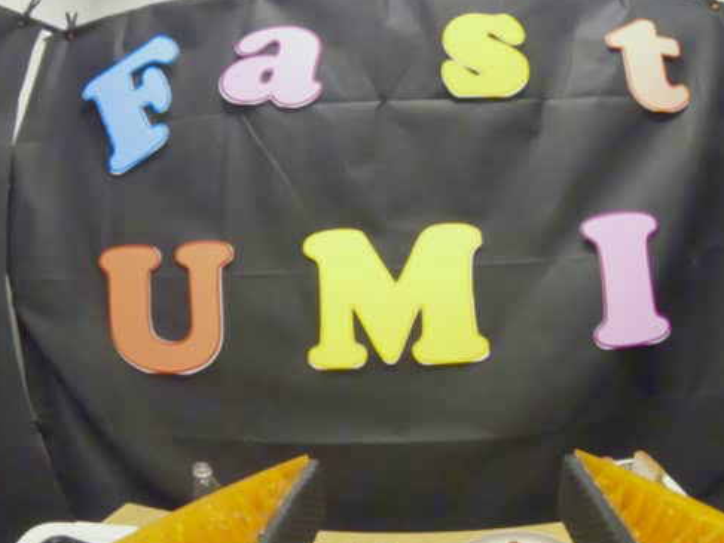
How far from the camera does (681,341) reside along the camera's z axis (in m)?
0.883

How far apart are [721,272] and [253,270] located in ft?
3.469

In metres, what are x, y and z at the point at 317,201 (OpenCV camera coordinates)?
(-0.097, -0.167, 1.008)

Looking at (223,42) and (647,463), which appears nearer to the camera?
(647,463)

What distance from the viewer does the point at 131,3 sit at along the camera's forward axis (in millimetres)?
1205

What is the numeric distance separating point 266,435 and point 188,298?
36.9cm

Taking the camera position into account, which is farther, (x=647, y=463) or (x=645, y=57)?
(x=645, y=57)

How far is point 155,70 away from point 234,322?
71.7cm

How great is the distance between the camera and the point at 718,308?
87.3cm

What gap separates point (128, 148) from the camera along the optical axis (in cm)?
100.3

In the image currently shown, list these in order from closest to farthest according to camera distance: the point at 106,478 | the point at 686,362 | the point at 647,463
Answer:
the point at 647,463 < the point at 686,362 < the point at 106,478

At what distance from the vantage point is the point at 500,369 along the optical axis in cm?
92.8

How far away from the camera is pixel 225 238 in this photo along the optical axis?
39.59 inches

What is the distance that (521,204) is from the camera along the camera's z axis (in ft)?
3.182

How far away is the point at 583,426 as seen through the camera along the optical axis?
0.889 meters

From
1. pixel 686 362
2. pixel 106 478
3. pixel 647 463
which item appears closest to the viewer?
pixel 647 463

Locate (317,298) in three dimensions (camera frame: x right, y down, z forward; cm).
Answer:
(-9.3, 6.2, 98.7)

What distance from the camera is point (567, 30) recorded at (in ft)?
3.294

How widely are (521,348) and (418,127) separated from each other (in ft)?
1.909

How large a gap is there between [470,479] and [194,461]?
2.001 feet

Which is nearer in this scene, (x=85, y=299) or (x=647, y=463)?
(x=647, y=463)

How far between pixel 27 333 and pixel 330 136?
0.923 metres

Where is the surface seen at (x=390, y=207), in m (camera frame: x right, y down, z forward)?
(0.057, -0.151, 0.996)
